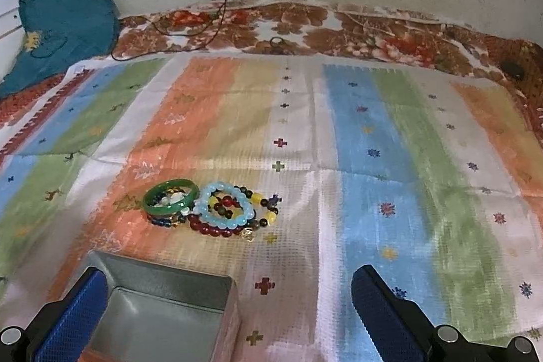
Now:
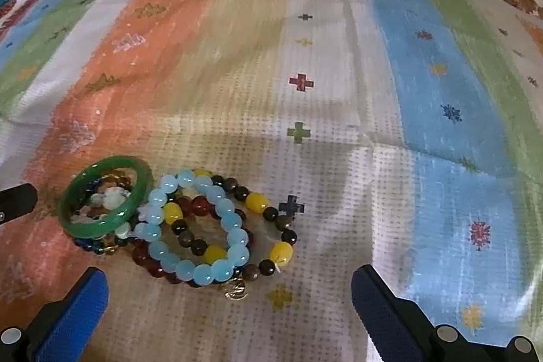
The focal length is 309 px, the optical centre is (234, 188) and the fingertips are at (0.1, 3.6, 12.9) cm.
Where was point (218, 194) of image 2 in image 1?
[237, 192]
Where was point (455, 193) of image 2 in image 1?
[369, 190]
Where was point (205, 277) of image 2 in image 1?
[232, 224]
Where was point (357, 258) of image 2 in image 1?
[310, 219]
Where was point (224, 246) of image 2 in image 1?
[241, 212]
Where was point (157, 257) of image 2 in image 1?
[205, 221]
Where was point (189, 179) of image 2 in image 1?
[221, 186]
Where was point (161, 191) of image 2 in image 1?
[208, 190]
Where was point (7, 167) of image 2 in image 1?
[92, 185]
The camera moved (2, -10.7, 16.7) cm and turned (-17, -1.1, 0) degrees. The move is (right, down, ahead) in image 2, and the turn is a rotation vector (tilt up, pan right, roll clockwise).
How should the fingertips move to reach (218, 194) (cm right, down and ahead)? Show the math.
In image 1: (237, 192)
Lens distortion: small
Without the rotation = (237, 192) rotated by (17, 1.1, 0) degrees = (243, 98)
Disparity in y = 98 - 194 = -96 px
Pixels from centre = 98 - 188 = -90 px
Depth = (focal length * move down - pixels from centre * move ahead) / disparity = (309 * (-10.7) - (-90) * 16.7) / (-96) = (-3306.3 - (-1503)) / (-96) = -1803.3 / (-96) = 18.8 cm
Right of the camera = (x - centre x) * depth / focal length = (218 - 234) * 18.8 / 309 = -1.0 cm
Down from the camera = (y - centre y) * depth / focal length = (194 - 188) * 18.8 / 309 = 0.4 cm
Offset = (right, down, depth) - fingertips = (-1.0, 0.4, 18.8) - (0.1, 3.6, 12.9) = (-1.1, -3.2, 5.9) cm
Is that point where the fingertips would close? no
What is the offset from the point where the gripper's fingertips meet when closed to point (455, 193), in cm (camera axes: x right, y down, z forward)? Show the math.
In image 1: (369, 190)
Lens distortion: large, but it mostly cancels out here
Without the rotation = (369, 190) rotated by (17, 1.1, 0) degrees = (382, 95)
Disparity in y = 95 - 193 = -98 px
Pixels from centre = 95 - 188 = -93 px
Depth = (focal length * move down - pixels from centre * move ahead) / disparity = (309 * (-10.7) - (-93) * 16.7) / (-98) = (-3306.3 - (-1553.1)) / (-98) = -1753.2 / (-98) = 17.9 cm
Right of the camera ~ 15.7 cm
Down from the camera ~ 0.4 cm
Offset = (right, down, depth) - fingertips = (15.7, 0.4, 17.9) - (0.1, 3.6, 12.9) = (15.6, -3.2, 5.0) cm
Is that point where the fingertips would close? no
